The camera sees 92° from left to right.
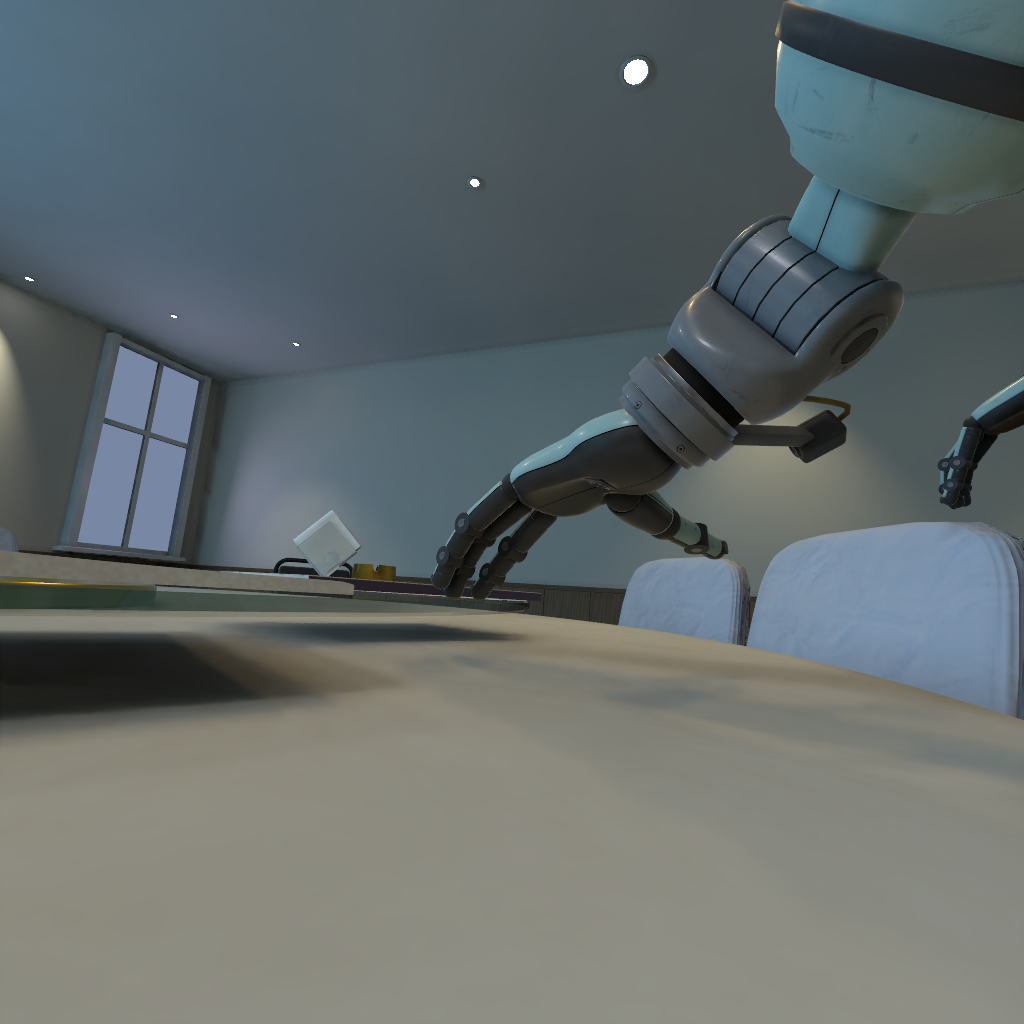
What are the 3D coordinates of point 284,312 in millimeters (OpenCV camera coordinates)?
(-1549, -1358, 3343)

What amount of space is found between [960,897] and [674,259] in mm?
2966

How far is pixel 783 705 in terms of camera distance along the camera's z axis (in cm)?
23.9

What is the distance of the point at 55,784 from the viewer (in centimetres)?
10.0

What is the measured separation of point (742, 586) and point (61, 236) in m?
3.822

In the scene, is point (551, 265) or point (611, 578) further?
point (611, 578)

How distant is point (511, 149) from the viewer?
2009 millimetres

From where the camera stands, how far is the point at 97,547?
3.639 m

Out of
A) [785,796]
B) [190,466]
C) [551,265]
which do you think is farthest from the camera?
[190,466]

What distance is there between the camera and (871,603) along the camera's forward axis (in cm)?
66.4

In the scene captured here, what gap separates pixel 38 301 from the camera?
131.60 inches

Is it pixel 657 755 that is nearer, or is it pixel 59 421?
pixel 657 755

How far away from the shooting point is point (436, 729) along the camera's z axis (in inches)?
6.20

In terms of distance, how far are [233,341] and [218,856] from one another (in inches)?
177.05

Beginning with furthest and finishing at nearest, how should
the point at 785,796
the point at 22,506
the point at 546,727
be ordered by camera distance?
the point at 22,506 > the point at 546,727 > the point at 785,796

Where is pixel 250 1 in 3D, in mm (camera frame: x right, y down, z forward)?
(-828, -1616, 1554)

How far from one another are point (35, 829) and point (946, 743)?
26.6 centimetres

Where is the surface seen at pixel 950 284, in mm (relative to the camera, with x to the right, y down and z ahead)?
(2349, -1219, 2631)

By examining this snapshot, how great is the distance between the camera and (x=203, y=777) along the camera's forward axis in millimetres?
108

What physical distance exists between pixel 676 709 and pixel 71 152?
326.7 cm

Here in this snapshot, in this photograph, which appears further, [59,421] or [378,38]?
[59,421]

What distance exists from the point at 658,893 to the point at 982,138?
0.211 meters

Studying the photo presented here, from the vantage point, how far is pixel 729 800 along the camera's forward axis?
0.115m
